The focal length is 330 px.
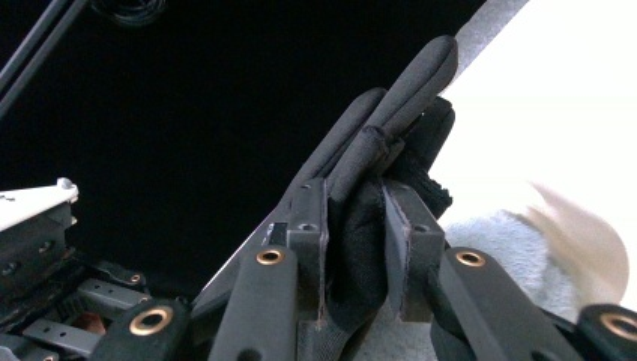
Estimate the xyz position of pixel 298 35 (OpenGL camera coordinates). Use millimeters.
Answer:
(-49, 359, -806)

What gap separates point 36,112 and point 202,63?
35.1 centimetres

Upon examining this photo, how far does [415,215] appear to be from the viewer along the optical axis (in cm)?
7.9

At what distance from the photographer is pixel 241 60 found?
794mm

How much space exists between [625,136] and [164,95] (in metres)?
0.815

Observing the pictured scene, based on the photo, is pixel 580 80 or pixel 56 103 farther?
pixel 56 103

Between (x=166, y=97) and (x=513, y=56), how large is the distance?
0.720m

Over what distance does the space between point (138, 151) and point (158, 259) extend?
33.6 cm

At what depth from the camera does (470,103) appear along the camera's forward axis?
0.333 meters

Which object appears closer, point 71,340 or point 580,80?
point 71,340

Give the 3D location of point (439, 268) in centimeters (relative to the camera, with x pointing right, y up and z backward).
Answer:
(2.7, -1.9, -7.2)

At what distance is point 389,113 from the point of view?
0.101m

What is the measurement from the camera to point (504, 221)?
0.207 meters

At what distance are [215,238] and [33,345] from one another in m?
0.839

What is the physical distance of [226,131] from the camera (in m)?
0.863

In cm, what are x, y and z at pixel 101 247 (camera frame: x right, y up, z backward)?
(-57.9, -17.9, -86.7)

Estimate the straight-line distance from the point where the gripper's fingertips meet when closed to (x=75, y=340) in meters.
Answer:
0.168

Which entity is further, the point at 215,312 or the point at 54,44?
the point at 54,44

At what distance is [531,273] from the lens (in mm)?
179

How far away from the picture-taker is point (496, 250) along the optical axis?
196 millimetres

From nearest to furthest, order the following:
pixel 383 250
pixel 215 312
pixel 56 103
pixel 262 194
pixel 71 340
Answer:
1. pixel 215 312
2. pixel 383 250
3. pixel 71 340
4. pixel 56 103
5. pixel 262 194

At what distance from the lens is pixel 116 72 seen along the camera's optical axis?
711mm

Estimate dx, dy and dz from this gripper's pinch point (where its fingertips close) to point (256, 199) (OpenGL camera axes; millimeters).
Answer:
(-192, -49, -857)

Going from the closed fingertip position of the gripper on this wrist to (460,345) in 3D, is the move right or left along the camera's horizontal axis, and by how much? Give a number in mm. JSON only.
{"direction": "right", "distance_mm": 18}

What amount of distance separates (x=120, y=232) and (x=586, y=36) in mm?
1001

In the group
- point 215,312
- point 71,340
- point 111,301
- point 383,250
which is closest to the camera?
point 215,312

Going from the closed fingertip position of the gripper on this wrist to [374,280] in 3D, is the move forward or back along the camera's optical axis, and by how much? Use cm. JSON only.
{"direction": "back", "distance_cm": 2.9}
